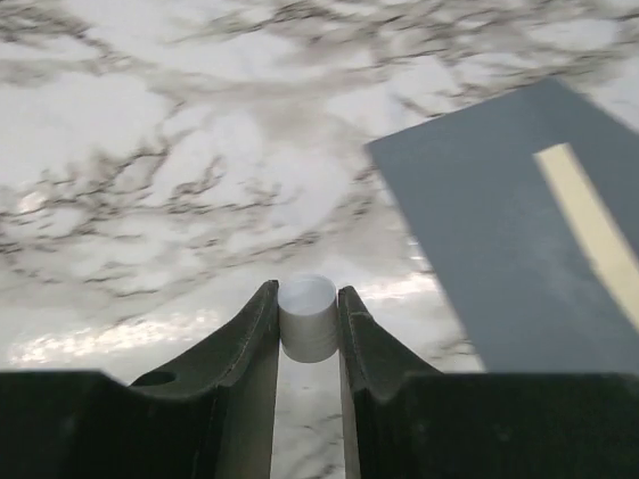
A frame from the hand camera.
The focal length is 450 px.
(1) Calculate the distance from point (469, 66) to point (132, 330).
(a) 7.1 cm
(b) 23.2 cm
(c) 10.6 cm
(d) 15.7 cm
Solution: (b) 23.2 cm
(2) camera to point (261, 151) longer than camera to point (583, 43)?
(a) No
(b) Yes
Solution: (a) No
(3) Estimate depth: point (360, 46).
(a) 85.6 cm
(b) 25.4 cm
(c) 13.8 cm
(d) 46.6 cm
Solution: (b) 25.4 cm
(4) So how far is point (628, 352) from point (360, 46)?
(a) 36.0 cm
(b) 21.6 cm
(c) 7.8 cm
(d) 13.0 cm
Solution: (b) 21.6 cm
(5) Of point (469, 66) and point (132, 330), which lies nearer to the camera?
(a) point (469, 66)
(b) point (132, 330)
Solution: (b) point (132, 330)
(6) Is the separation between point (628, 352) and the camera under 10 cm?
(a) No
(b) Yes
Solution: (a) No
